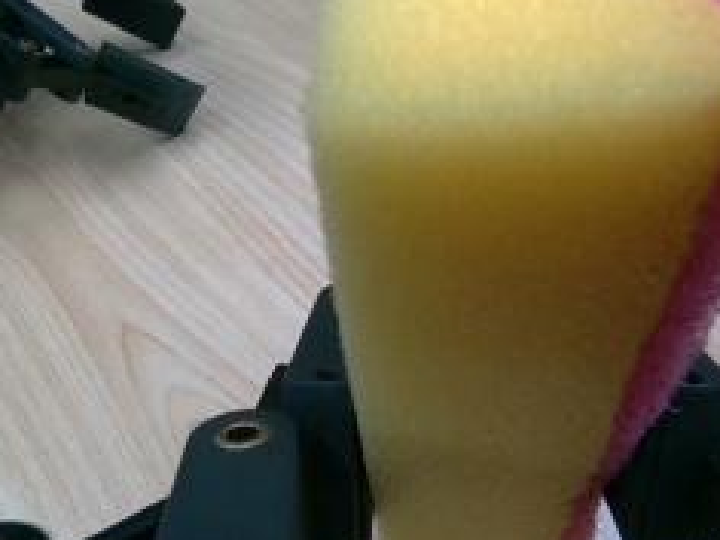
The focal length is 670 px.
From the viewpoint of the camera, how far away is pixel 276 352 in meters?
0.199

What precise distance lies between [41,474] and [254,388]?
0.195 feet

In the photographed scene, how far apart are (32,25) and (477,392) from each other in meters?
0.235

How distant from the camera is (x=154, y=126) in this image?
27.6cm

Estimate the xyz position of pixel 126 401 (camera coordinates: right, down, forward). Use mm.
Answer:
(-66, 38, 195)

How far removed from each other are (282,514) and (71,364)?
168 mm

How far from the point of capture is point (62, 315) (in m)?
0.223

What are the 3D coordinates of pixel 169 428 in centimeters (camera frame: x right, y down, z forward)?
(-5.2, 4.4, 18.6)

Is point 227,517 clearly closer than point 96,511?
Yes

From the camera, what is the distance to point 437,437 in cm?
6.5

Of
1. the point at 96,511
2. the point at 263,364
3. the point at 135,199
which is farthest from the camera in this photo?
the point at 135,199

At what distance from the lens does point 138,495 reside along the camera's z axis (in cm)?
17.4

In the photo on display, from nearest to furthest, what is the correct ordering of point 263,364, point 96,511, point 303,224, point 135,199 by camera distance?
1. point 96,511
2. point 263,364
3. point 303,224
4. point 135,199

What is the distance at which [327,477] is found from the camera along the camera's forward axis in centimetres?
7.8

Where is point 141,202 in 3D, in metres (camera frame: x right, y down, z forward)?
(-0.081, -0.025, 0.259)

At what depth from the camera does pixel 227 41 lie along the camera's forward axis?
1.124 feet

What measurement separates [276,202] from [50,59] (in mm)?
89

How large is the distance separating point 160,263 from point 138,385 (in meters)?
0.050

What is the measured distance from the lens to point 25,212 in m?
0.265

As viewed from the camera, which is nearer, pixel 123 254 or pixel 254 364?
pixel 254 364

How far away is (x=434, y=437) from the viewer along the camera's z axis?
0.066 metres

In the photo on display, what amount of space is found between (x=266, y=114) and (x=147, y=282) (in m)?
0.099

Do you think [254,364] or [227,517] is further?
[254,364]
